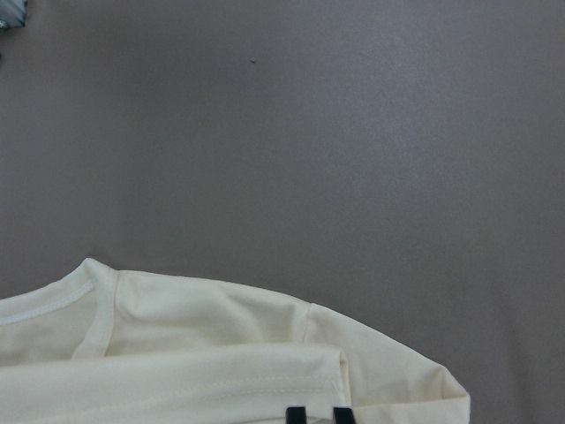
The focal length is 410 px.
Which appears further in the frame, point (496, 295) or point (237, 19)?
point (237, 19)

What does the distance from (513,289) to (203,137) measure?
198 millimetres

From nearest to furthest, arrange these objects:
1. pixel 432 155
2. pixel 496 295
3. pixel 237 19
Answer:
pixel 496 295 < pixel 432 155 < pixel 237 19

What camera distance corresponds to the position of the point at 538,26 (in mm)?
247

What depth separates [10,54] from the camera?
28.7cm

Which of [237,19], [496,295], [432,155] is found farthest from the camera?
[237,19]

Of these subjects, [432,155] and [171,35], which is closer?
[432,155]

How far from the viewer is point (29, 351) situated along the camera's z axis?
237mm

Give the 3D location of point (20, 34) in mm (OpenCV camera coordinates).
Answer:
(-187, -126, 288)

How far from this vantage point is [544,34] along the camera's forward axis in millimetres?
246

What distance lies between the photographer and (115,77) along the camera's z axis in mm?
273

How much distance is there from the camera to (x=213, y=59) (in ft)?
0.877

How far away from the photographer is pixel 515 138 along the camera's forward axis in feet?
0.768

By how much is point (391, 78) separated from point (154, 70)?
154mm

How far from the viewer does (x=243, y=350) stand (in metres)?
0.210

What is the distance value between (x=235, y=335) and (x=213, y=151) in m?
0.111

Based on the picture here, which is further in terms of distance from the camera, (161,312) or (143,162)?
(143,162)

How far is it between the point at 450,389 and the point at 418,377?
17mm

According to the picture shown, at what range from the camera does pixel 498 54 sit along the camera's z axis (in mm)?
246

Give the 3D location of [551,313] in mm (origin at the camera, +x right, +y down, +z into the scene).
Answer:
(140, 53, 212)

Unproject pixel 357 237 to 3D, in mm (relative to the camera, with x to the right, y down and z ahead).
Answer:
(42, 15, 232)

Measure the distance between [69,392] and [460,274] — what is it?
218 millimetres

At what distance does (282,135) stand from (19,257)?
0.588 feet
